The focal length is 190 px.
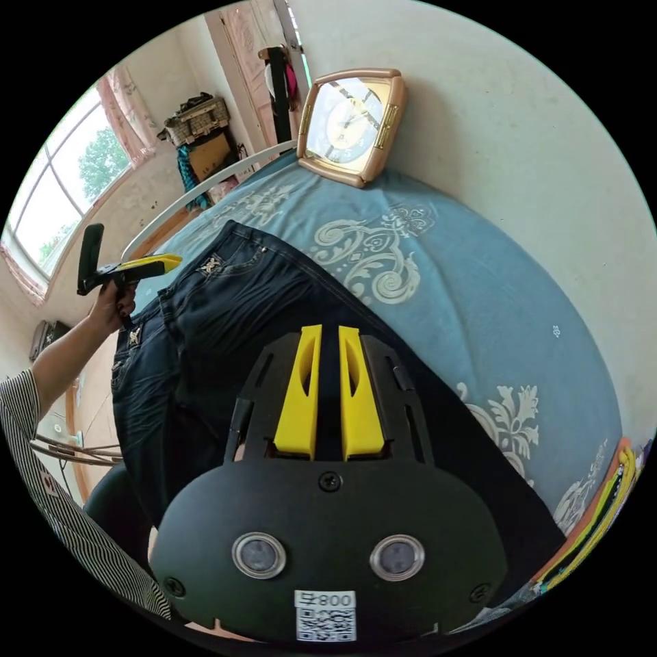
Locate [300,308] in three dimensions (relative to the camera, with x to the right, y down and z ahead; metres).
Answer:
(-0.046, -0.038, 0.267)

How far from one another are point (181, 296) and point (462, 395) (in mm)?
511

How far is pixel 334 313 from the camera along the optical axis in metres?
0.26

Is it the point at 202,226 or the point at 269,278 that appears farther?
the point at 202,226

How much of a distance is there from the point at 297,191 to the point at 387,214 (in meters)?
0.26

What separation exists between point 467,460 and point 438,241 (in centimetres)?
34.2

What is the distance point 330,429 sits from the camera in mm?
203

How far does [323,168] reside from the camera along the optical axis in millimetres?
432

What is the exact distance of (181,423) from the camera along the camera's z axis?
209 millimetres

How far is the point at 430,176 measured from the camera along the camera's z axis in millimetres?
339

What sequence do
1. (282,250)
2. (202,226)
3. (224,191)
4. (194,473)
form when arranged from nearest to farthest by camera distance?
(194,473) < (282,250) < (202,226) < (224,191)

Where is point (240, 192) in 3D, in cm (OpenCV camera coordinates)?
(-30.0, -46.6, 48.2)

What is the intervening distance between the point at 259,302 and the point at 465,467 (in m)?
0.36

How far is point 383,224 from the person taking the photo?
326mm

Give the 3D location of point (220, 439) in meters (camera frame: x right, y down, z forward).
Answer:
(-0.150, 0.139, 0.209)

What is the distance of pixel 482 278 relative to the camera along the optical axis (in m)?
0.25

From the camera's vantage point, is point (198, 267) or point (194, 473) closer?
point (194, 473)

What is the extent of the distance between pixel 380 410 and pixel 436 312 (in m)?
0.22

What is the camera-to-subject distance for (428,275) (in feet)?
0.88

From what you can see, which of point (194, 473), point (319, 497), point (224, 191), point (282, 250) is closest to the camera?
point (319, 497)

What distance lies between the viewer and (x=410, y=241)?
299 millimetres

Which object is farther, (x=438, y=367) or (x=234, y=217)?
(x=234, y=217)

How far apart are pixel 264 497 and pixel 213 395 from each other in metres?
0.24
